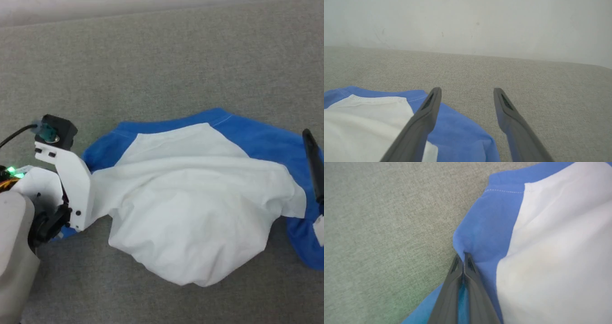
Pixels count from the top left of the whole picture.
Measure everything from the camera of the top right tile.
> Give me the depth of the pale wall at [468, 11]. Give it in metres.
Along the camera's viewing axis, the pale wall at [468, 11] is 0.434 metres out.
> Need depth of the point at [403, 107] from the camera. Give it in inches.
The point at [403, 107] has a depth from the camera of 8.7 inches.
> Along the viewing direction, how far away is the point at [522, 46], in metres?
From where the picture was taken, the point at [522, 46] is about 0.488 metres away.
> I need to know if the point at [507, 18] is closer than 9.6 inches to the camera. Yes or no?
no
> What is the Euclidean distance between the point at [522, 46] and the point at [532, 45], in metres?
The distance of the point at [522, 46] from the point at [532, 45] is about 0.034 metres.
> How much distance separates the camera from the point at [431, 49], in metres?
The point at [431, 49] lies at roughly 0.539 metres from the camera.
